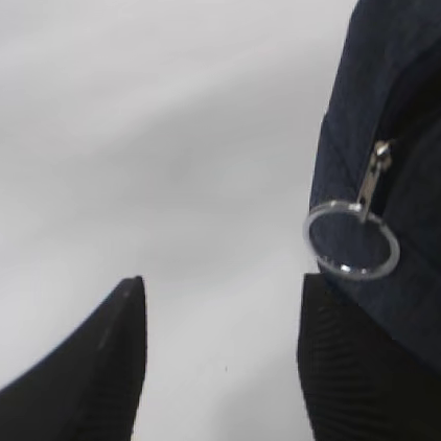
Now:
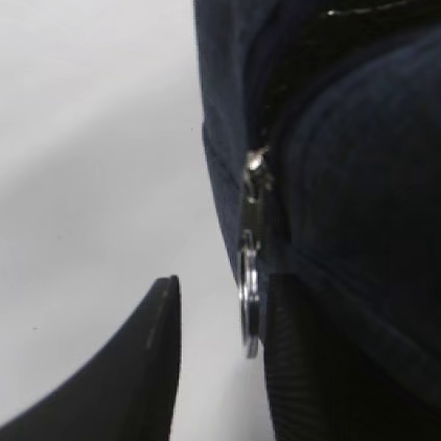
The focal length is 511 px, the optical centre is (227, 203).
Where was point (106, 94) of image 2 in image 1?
[222, 80]
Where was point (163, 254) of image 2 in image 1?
[258, 217]
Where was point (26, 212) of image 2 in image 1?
[152, 165]
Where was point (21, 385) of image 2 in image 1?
hidden
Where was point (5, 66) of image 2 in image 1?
[140, 42]
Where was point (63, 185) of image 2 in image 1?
[182, 149]
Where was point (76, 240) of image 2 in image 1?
[190, 194]
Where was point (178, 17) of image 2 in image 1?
[291, 23]
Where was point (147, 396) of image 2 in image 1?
on the gripper
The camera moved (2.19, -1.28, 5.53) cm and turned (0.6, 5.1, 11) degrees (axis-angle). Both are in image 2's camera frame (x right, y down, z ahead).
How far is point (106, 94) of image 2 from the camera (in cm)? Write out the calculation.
Match in image 1: (222, 80)
Lens distortion: small
With the camera's turn undone = (222, 80) rotated by (-0.6, -5.1, -11) degrees = (154, 92)
Disparity in x = 154 - 106 = 48 px
Pixels from centre = 154 - 227 = -73 px
Depth = (focal length × move right - pixels from centre × move ahead) / disparity = (511 × 2.19 - (-73) × 5.53) / 48 = (1119.09 - (-403.69)) / 48 = 1522.78 / 48 = 31.7 cm
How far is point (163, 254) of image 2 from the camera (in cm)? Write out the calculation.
Match in image 1: (258, 217)
Lens distortion: small
With the camera's turn undone = (258, 217) rotated by (-0.6, -5.1, -11) degrees = (215, 220)
Disparity in x = 215 - 163 = 52 px
Pixels from centre = 215 - 227 = -12 px
Depth = (focal length × move right - pixels from centre × move ahead) / disparity = (511 × 2.19 - (-12) × 5.53) / 52 = (1119.09 - (-66.36)) / 52 = 1185.45 / 52 = 22.8 cm
